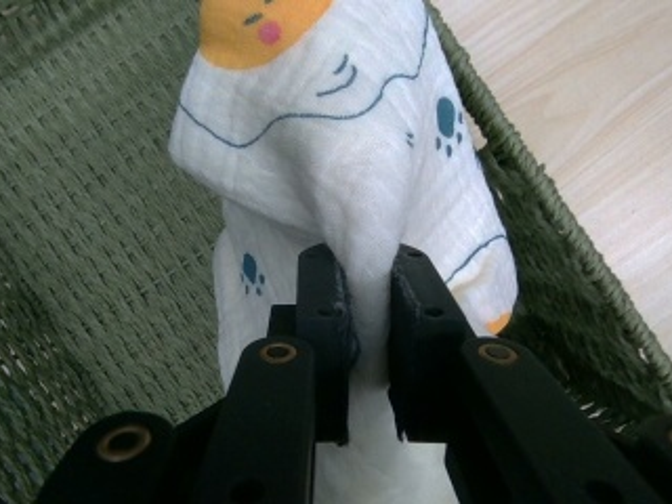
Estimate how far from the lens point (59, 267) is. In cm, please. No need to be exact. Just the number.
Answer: 28
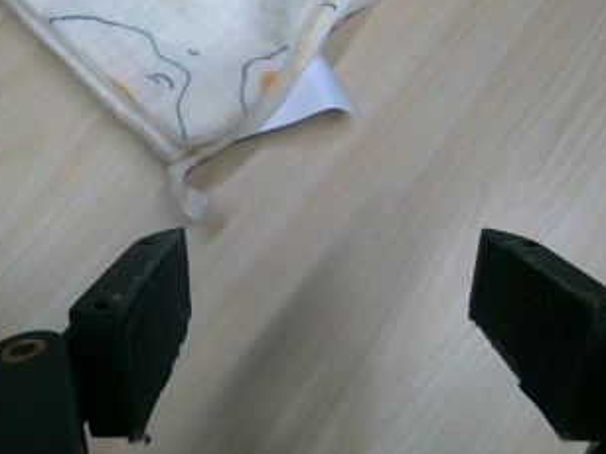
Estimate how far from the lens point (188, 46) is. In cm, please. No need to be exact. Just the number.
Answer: 16
